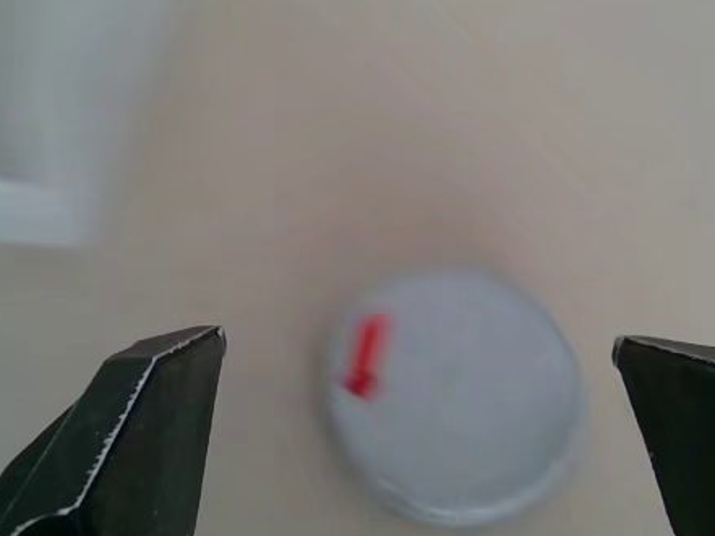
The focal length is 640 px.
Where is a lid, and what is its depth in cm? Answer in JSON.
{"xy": [458, 394], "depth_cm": 13.9}
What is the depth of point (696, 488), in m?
0.082
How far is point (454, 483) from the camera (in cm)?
12.9
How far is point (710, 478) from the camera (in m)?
0.078
